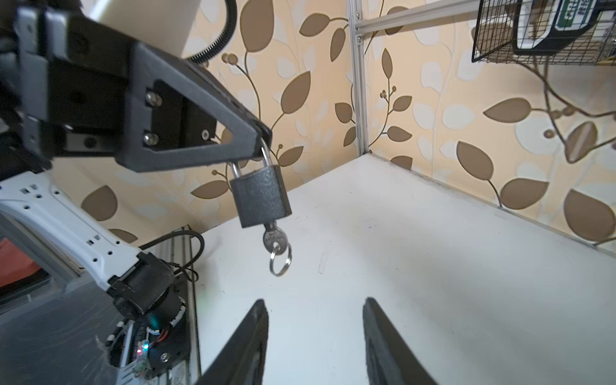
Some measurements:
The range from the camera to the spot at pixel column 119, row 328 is 17.1 inches.
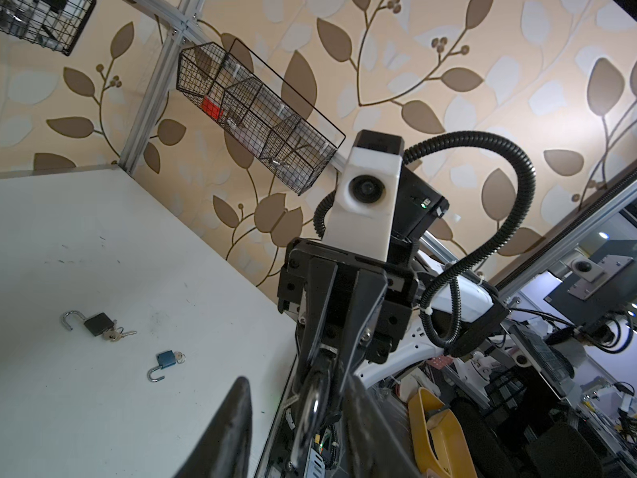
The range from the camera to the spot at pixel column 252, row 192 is 30.4 inches.
